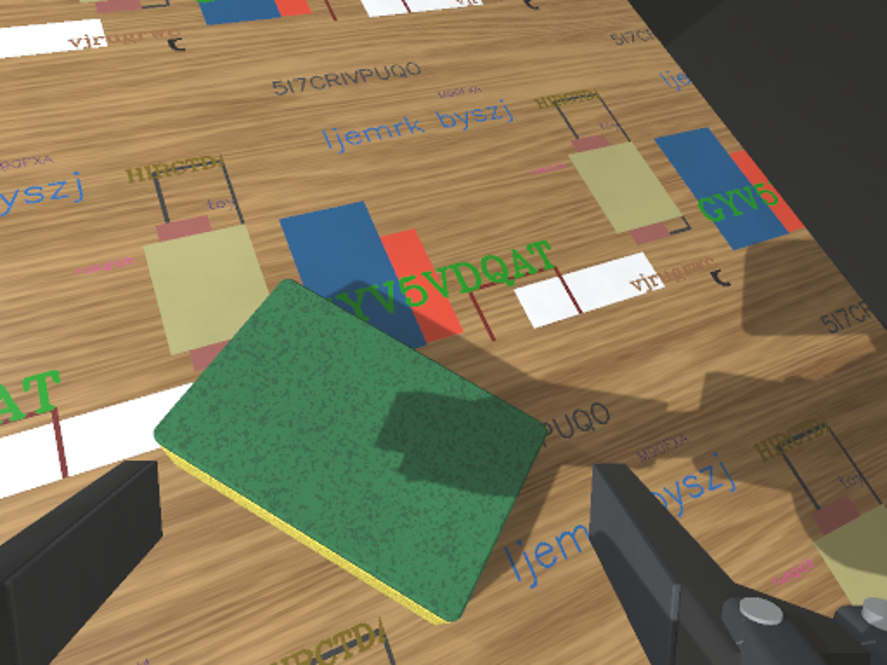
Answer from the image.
closest to fingertips between the sponge and the spot at x=177, y=238:
the sponge
sideways offset of the spot at x=811, y=276 from fingertips:
212 millimetres to the right
Fingers up or down in cam image for the spot at x=811, y=276:
up
TCP correction for the spot at x=264, y=632:
45 millimetres to the left, 77 millimetres down
